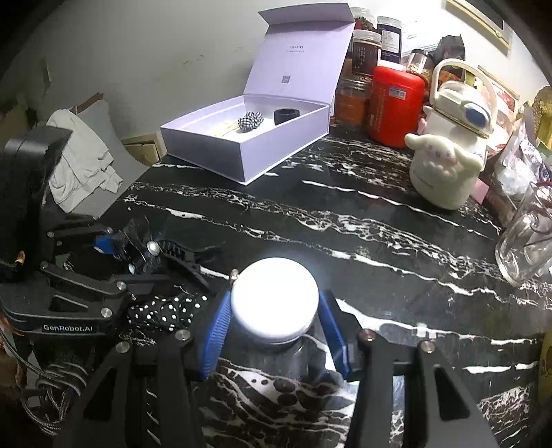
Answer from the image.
Let me know the depth of the surface at (344, 401). In m, please.
=> Relative to the camera, the surface at (344, 401) sits at a depth of 0.104 m.
Going by depth from the camera, is the surface at (378, 79) the nearer one relative to the surface at (304, 112)? True or false?
=> true
what's the gap in depth from the surface at (251, 415) to the surface at (346, 196)
In m, please.
=> Subtracting the depth of the surface at (251, 415) from that of the surface at (346, 196) gives 0.135 m.
The surface at (378, 230) or the surface at (226, 79): which one is farther away from the camera?
=> Looking at the surface at (378, 230) and the surface at (226, 79), the one further back is the surface at (226, 79).
